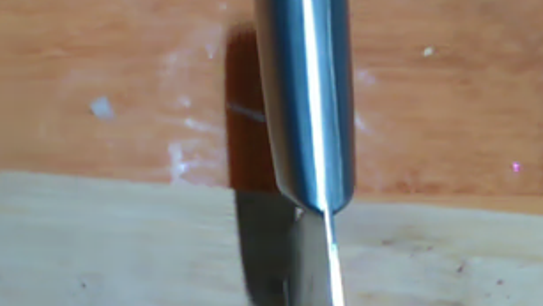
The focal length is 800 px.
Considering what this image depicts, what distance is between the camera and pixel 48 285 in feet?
0.926

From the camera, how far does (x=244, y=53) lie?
334mm

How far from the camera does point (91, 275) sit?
11.22 inches

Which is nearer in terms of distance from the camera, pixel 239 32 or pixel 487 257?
pixel 487 257

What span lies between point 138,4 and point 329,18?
0.543 feet

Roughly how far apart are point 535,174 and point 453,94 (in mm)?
44

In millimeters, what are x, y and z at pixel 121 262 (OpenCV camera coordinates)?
(-55, 40, 287)

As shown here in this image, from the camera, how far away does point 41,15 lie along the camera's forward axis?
0.331 m

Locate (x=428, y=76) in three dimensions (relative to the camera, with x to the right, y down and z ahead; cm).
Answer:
(6.3, -3.0, 33.8)

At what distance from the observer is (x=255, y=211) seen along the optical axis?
298 mm

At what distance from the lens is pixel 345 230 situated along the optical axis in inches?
11.82

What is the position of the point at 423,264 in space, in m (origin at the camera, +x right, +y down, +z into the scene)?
(0.055, 0.041, 0.298)

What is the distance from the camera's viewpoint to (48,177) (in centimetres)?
29.4

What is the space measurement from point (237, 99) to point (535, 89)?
0.120 metres

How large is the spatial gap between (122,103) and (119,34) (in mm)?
30

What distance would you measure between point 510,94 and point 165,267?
15.7 centimetres

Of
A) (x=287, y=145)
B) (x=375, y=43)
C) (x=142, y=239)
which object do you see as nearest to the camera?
(x=287, y=145)

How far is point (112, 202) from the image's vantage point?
0.963ft

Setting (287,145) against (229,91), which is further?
(229,91)

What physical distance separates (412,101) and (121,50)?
0.396 feet

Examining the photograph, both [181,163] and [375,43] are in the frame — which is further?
[375,43]

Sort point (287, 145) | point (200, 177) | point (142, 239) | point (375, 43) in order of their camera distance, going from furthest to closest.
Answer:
point (375, 43)
point (200, 177)
point (142, 239)
point (287, 145)

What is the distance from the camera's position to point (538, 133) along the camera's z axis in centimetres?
33.5
